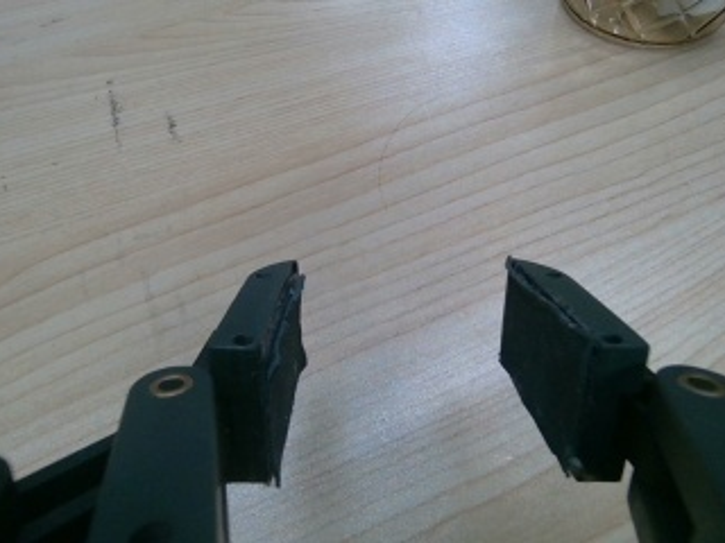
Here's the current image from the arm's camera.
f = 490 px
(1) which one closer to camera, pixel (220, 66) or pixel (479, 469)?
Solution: That's pixel (479, 469).
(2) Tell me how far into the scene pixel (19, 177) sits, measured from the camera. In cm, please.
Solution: Its depth is about 17.7 cm.
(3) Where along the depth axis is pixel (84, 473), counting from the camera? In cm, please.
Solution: The depth is 6.3 cm.
